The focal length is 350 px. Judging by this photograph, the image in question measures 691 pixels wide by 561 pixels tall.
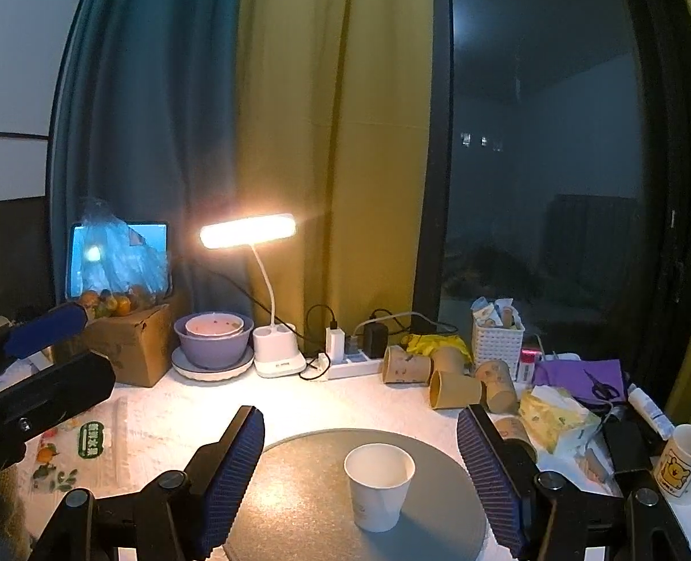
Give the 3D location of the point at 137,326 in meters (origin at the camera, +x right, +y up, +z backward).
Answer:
(-0.369, -0.071, -0.547)

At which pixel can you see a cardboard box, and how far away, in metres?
(134, 342), 0.553 metres

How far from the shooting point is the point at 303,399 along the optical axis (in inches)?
23.47

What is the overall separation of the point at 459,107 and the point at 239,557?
37.10 inches

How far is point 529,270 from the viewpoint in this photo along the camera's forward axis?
0.865 metres

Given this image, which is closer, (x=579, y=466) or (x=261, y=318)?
(x=579, y=466)

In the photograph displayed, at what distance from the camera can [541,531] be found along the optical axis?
55 mm

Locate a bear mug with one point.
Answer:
[688, 466]

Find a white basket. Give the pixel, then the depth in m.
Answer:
(497,336), 0.652 m

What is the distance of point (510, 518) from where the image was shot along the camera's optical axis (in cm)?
6.3

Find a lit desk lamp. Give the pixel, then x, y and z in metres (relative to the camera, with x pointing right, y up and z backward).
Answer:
[277,350], at (-0.139, -0.141, -0.705)

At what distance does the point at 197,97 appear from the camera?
0.655 meters

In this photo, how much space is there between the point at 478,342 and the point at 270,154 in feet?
1.829

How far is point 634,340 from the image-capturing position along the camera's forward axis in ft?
3.087

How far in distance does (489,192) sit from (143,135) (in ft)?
2.719

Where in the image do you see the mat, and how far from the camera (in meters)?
(307, 542), 0.294 meters

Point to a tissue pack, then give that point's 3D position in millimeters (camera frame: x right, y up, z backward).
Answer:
(554,417), at (315, -197, -435)

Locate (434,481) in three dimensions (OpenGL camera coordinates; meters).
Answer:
(0.115, -0.256, -0.392)

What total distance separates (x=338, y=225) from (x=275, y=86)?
1.048 ft

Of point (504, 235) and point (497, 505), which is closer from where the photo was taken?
point (497, 505)

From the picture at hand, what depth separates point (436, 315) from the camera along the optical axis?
0.789 meters

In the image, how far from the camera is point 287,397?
0.603m
